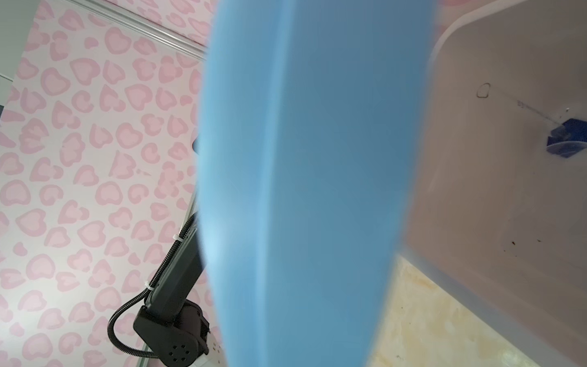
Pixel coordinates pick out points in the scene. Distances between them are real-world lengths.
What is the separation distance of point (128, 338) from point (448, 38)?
1014 millimetres

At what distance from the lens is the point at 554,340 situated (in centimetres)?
16.6

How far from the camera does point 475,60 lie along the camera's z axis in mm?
314

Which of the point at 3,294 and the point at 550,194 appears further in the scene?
the point at 3,294

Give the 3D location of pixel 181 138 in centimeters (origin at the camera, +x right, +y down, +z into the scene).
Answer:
(-35.1, -13.2, 83.6)

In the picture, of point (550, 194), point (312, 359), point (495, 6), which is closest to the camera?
point (312, 359)

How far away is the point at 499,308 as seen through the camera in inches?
7.28

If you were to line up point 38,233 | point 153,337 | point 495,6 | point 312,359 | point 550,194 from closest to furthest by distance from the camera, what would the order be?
point 312,359 < point 495,6 < point 550,194 < point 153,337 < point 38,233

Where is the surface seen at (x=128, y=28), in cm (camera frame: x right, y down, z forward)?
(-48.7, -42.5, 77.0)

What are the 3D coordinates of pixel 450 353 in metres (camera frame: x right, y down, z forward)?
(0.210, 0.213, 0.385)

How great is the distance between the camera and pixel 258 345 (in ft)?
0.275

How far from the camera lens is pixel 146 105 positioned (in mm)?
800

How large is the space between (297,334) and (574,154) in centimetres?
39.3

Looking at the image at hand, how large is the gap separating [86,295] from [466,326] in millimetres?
931

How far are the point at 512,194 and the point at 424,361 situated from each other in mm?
250

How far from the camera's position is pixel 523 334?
168mm

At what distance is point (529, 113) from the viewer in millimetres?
339

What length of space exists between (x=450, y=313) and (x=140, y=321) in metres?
0.470

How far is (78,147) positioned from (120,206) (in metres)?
0.195

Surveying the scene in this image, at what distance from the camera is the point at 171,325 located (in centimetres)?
45.6

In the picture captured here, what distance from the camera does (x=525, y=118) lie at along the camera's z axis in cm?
34.0

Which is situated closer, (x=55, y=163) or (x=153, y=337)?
(x=153, y=337)

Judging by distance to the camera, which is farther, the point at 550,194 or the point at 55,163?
the point at 55,163
